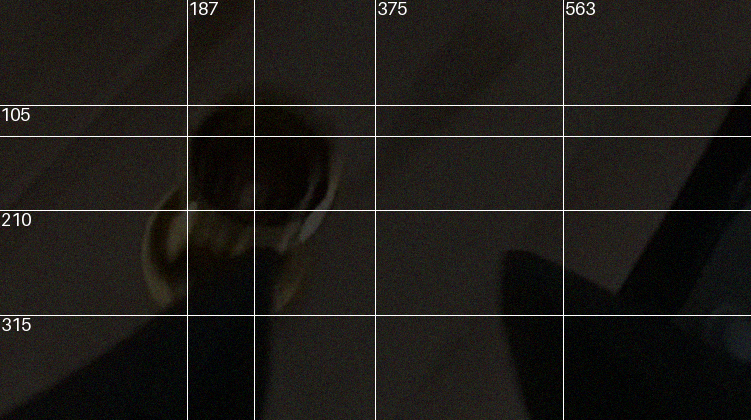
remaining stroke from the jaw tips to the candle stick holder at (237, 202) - 16.8 cm.
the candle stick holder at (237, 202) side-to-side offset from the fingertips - 4.6 cm to the left.
